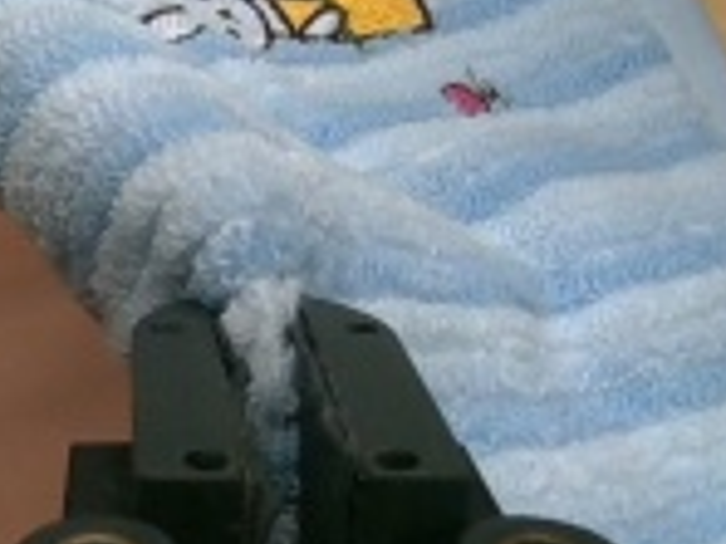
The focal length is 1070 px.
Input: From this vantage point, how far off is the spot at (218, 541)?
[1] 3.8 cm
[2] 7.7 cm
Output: [2]
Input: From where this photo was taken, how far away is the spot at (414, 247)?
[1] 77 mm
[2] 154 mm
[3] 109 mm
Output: [2]
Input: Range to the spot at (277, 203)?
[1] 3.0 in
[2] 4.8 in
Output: [2]
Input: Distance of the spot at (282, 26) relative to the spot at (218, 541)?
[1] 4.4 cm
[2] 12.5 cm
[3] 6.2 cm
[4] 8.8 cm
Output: [2]
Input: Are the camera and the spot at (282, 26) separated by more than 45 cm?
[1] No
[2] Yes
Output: [1]
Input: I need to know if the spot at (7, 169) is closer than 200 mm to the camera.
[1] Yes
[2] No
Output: [1]
